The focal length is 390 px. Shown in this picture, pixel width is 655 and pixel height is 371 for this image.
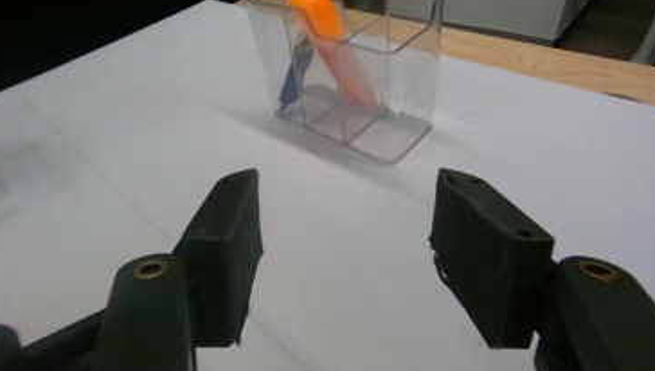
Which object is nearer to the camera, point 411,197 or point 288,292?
point 288,292

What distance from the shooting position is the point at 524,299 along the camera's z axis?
0.245ft

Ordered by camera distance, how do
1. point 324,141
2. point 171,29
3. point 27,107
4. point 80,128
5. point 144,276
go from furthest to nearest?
point 171,29 → point 27,107 → point 80,128 → point 324,141 → point 144,276

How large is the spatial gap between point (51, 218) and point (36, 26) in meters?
0.742

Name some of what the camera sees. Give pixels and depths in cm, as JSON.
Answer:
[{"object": "organizer", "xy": [400, 71], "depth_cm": 23.1}]

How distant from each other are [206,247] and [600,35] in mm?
1978

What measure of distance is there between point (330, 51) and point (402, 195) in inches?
4.06

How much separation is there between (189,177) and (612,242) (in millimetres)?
273

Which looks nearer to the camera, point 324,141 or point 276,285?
point 276,285

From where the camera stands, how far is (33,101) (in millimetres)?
416

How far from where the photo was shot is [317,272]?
0.222 m

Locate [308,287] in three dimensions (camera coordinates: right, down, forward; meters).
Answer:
(-0.011, 0.056, 0.215)

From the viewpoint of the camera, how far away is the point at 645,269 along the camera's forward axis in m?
0.203

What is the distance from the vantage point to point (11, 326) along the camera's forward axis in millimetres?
216

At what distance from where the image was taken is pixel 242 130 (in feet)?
1.088

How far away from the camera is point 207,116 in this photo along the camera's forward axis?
1.160 feet

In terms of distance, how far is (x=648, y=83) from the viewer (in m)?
0.348

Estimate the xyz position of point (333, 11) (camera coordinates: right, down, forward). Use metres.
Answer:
(0.004, -0.112, 0.250)
